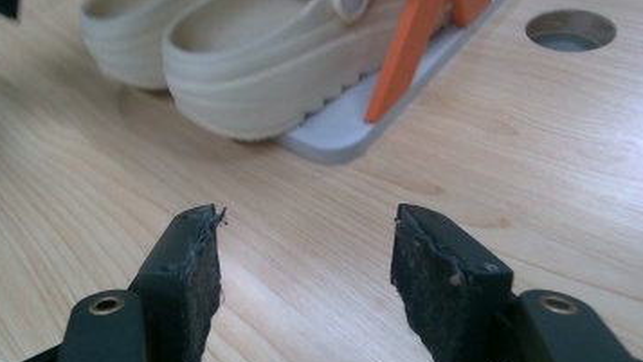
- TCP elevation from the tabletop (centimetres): 7.2
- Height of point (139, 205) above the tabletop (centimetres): 0.0
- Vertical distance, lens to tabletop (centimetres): 16.7
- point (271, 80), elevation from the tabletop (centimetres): 4.9
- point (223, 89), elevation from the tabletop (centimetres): 5.1
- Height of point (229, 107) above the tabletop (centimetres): 4.1
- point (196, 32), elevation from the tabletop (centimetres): 5.5
